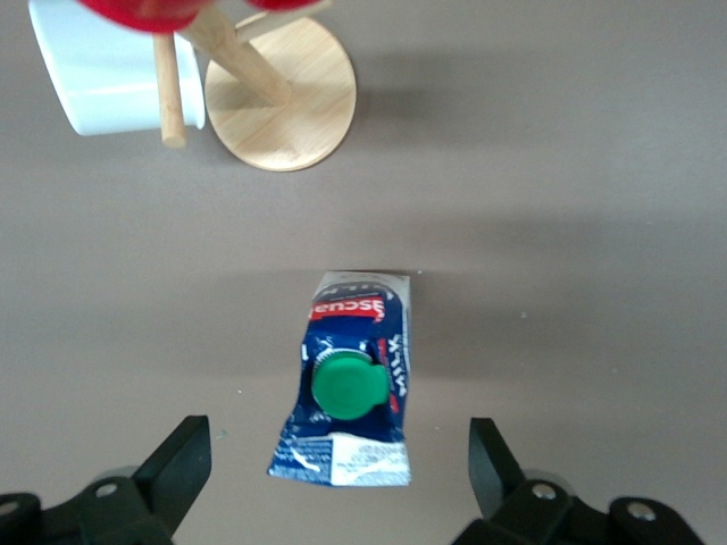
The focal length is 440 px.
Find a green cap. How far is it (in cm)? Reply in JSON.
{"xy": [349, 383], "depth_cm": 20.6}
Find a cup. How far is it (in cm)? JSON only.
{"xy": [99, 61], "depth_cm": 20.9}
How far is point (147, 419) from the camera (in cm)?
43.5
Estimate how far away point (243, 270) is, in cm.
40.1
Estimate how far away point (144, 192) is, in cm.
39.1
